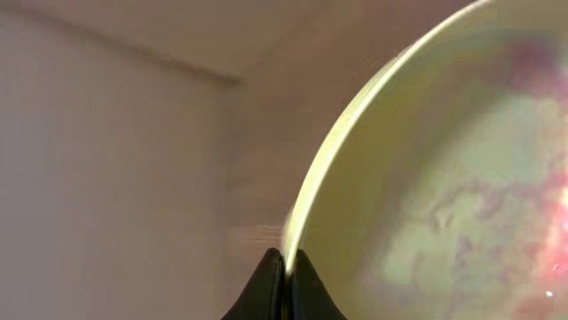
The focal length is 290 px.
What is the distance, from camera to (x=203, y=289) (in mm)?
660

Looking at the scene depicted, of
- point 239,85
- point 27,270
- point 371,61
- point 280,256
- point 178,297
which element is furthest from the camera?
point 239,85

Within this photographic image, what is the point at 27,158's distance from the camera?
0.53 metres

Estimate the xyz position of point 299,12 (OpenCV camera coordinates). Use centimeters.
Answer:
(2.6, -28.0, 54.1)

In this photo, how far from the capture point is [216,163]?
75.5cm

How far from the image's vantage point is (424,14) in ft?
1.16

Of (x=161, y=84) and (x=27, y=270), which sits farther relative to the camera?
(x=161, y=84)

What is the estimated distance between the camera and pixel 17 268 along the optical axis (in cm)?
48.6

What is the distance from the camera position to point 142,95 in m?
0.68

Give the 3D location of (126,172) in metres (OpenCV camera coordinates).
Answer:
(-0.345, 0.025, 0.621)

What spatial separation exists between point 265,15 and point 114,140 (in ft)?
1.35

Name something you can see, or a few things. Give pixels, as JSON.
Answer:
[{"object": "yellow-green plate", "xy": [445, 178]}]

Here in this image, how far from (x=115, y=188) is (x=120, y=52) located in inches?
12.59

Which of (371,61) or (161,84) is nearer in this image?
(371,61)

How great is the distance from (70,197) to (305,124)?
473mm

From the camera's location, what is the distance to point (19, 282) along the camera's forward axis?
19.03 inches

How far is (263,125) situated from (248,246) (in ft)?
0.86

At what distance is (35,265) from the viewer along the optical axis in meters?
0.50
